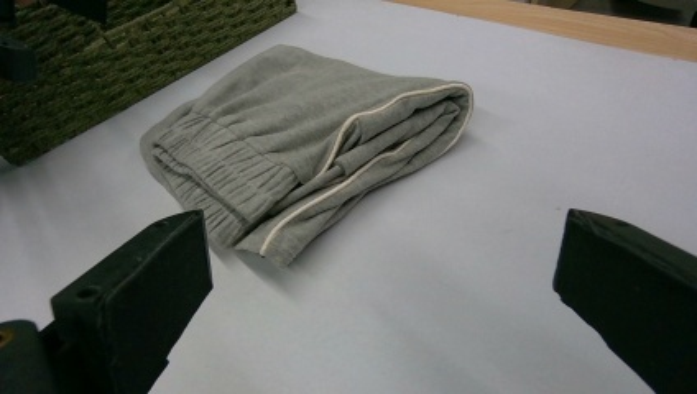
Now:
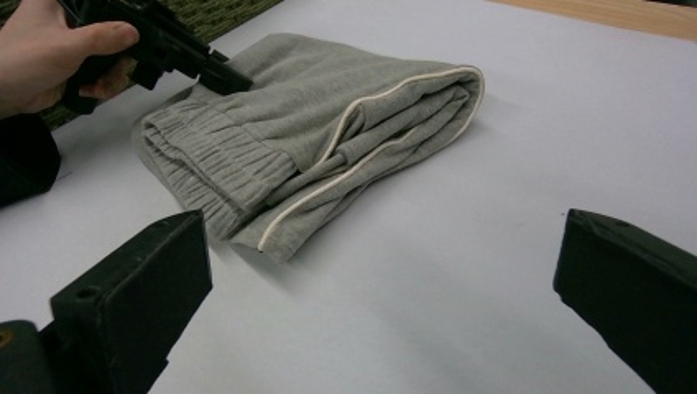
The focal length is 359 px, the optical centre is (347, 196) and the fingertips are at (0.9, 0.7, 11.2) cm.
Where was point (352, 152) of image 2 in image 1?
[349, 164]
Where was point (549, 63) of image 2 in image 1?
[537, 78]
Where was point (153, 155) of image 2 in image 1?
[163, 171]
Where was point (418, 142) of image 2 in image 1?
[411, 153]
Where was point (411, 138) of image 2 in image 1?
[405, 150]
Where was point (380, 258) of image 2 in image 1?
[376, 262]
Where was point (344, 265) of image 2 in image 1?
[342, 269]
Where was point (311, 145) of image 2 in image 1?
[311, 158]
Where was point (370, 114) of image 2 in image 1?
[366, 128]
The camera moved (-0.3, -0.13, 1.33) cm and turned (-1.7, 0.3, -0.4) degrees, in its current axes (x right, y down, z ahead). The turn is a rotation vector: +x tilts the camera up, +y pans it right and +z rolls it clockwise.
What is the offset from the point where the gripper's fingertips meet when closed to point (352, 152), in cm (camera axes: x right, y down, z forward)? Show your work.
Match in image 1: (349, 164)
Lens distortion: small
Without the rotation = (349, 164) rotated by (1.7, -0.3, 0.4) degrees = (347, 153)
Disparity in x = 347 - 352 = -5 px, too small to triangulate
Depth ≈ 21.5 cm
Right of the camera = (x - centre x) × depth / focal length = (352 - 347) × 21.5 / 359 = 0.3 cm
Down from the camera = (y - centre y) × depth / focal length = (152 - 196) × 21.5 / 359 = -2.6 cm
Offset = (right, down, depth) - fingertips = (0.3, -2.6, 21.5) - (0.9, 0.7, 11.2) = (-0.6, -3.3, 10.3) cm
Between the fingers? no
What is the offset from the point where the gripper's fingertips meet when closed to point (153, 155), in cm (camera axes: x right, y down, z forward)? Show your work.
Match in image 1: (163, 171)
Lens distortion: small
Without the rotation = (163, 171) rotated by (1.7, -0.3, 0.4) degrees = (160, 159)
Disparity in x = 160 - 153 = 7 px, too small to triangulate
Depth ≈ 26.7 cm
Right of the camera ≈ -14.6 cm
Down from the camera ≈ -3.1 cm
Offset = (right, down, depth) - fingertips = (-14.6, -3.1, 26.7) - (0.9, 0.7, 11.2) = (-15.5, -3.8, 15.5) cm
Between the fingers? no
